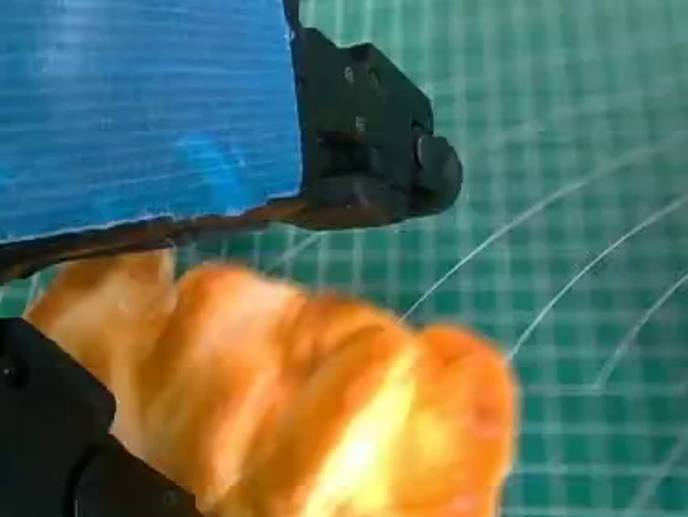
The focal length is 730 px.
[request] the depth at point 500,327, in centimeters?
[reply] about 18.5 centimeters
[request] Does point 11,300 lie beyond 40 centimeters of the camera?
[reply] no
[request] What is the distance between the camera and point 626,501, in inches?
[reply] about 6.3 inches
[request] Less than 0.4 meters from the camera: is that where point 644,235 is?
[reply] yes
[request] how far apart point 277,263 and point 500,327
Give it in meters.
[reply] about 0.063 meters
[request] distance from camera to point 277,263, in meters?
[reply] about 0.203 meters
